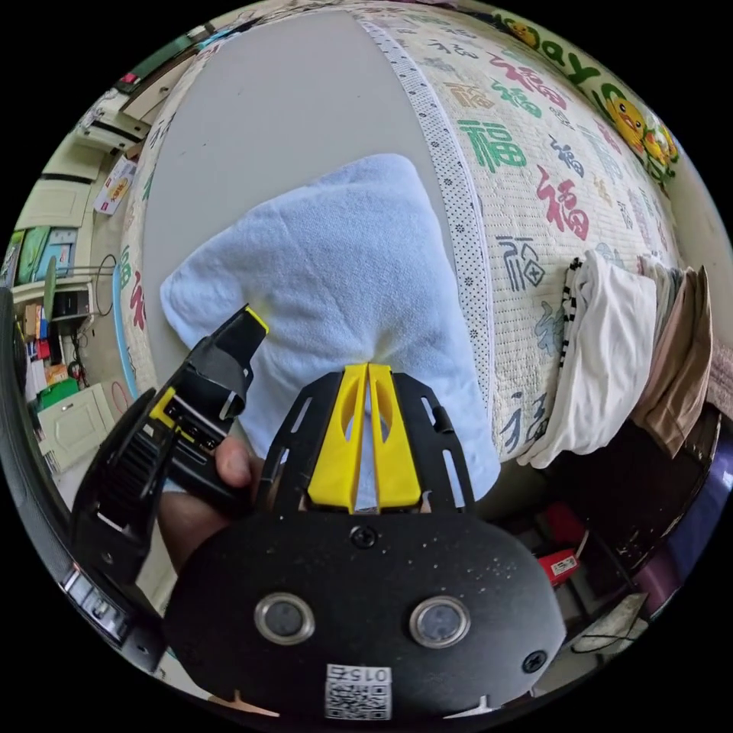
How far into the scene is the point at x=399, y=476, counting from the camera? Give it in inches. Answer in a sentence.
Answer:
From the lens, the point at x=399, y=476 is about 2.6 in away.
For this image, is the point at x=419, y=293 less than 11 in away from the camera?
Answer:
yep
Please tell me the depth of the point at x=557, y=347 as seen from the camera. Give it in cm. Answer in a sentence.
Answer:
In camera coordinates, the point at x=557, y=347 has a depth of 22.7 cm.
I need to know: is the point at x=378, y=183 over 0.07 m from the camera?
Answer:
yep
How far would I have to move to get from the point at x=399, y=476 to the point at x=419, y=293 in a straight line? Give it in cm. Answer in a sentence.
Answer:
The vector from the point at x=399, y=476 to the point at x=419, y=293 has a length of 11.3 cm.
